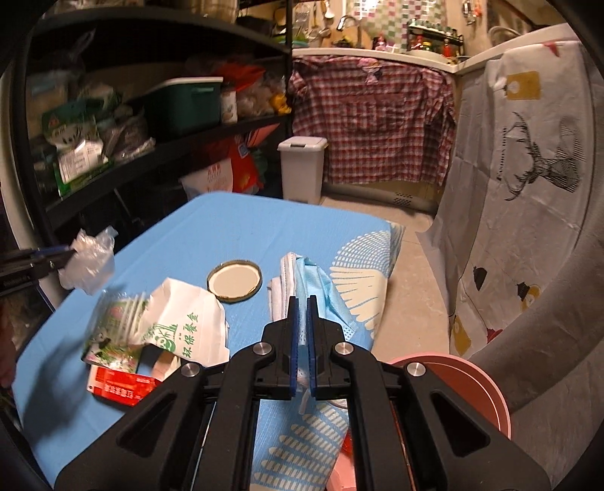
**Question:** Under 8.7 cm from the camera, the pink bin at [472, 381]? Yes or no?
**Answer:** no

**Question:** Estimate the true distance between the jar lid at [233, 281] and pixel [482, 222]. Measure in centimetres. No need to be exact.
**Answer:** 57 cm

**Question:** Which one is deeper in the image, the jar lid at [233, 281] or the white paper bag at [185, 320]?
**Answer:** the jar lid

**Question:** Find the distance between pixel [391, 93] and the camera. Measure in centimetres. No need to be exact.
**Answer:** 84 cm

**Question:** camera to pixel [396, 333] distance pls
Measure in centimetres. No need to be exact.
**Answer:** 58 cm

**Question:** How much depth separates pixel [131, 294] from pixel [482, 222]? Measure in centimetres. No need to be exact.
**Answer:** 17 cm

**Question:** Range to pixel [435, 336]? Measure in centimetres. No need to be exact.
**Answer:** 56 cm

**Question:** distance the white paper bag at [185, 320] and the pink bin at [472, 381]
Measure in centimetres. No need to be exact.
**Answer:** 37 cm

